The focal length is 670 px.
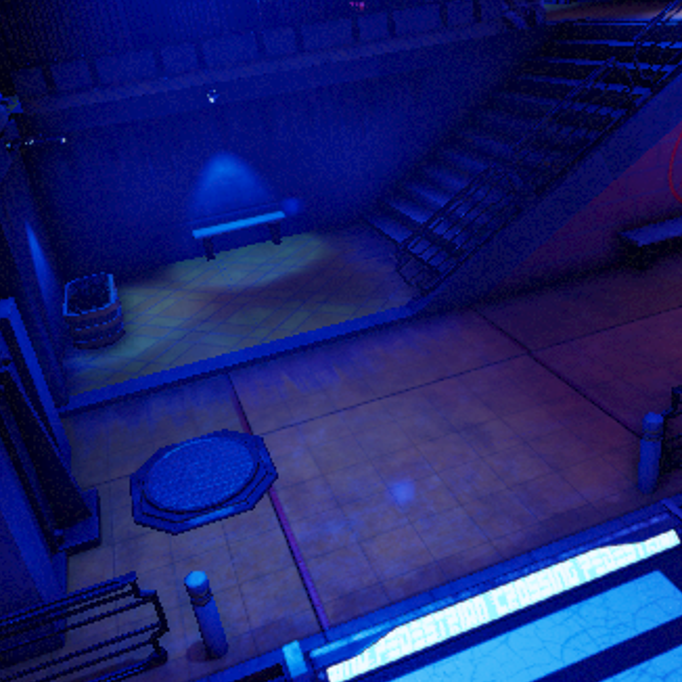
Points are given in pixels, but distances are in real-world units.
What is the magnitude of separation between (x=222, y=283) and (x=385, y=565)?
9.72 metres

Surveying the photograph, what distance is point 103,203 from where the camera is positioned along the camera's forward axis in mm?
16589

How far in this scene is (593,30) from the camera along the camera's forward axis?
17.5 metres

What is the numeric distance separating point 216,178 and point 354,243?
3.95 meters

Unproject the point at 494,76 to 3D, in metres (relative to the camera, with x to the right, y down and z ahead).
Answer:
(4.31, -7.43, 18.62)

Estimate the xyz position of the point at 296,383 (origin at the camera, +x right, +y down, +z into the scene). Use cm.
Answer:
(-79, 74, 1172)

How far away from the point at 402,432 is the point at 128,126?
10.7 meters

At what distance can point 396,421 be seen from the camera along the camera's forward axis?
1035 cm

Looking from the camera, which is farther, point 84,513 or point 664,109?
point 664,109

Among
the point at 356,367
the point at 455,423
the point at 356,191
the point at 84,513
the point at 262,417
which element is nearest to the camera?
the point at 84,513

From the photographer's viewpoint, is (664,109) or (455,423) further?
(664,109)

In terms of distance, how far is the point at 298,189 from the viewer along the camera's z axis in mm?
18090

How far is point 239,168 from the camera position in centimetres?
1734

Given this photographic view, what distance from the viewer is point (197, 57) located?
16029 millimetres

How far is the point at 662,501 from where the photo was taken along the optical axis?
817cm

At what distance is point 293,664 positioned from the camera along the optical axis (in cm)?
685

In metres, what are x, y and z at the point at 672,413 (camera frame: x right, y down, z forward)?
(4.02, 0.87, 8.14)

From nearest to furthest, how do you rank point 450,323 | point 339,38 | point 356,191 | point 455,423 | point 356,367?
point 455,423 → point 356,367 → point 450,323 → point 339,38 → point 356,191

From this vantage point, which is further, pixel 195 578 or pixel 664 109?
pixel 664 109

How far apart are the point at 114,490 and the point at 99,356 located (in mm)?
4404

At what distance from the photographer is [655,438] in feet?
26.1

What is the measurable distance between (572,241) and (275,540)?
9.03 meters

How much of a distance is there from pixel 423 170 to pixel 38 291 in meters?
10.5
